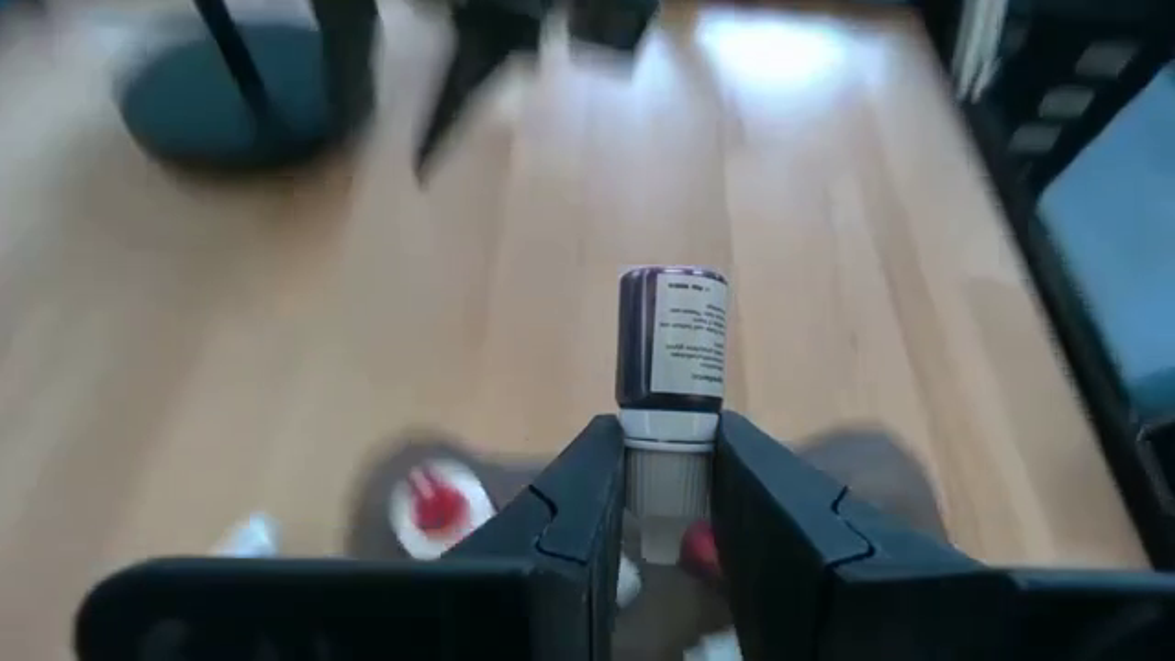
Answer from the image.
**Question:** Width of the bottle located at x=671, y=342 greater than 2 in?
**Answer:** no

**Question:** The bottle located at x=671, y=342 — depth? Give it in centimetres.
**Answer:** 9.6

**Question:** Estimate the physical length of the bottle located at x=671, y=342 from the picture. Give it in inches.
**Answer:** 2.0

